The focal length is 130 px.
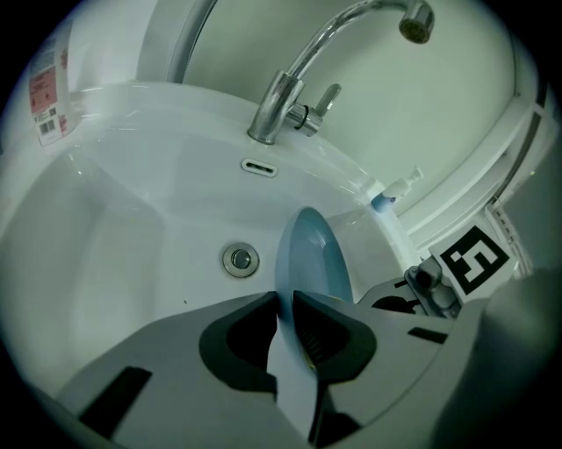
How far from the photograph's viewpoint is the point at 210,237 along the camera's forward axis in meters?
0.209

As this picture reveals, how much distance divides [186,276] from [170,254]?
1.66 inches

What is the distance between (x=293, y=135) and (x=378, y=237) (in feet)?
0.998

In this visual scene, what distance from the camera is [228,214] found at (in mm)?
224

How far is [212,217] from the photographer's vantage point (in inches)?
8.48

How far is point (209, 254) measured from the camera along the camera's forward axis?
0.643ft

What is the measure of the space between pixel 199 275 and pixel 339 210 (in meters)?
0.312

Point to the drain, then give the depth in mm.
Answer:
(240, 260), 218 mm

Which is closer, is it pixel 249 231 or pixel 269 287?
pixel 269 287

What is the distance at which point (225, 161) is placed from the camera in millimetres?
166

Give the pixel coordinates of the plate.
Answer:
[312, 260]

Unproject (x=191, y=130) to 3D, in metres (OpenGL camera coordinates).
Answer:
(-0.119, 0.125, -0.131)

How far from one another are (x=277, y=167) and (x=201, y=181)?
0.117m

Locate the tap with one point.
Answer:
[281, 96]

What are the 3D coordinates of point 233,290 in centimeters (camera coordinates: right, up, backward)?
(-7.8, -10.2, -18.8)

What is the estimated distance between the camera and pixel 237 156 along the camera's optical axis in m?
0.166

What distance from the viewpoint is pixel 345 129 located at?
368 millimetres

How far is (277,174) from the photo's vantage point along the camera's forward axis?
20.2cm

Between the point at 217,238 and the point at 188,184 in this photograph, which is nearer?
the point at 188,184

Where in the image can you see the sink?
[114, 245]

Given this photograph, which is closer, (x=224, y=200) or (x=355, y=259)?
(x=224, y=200)
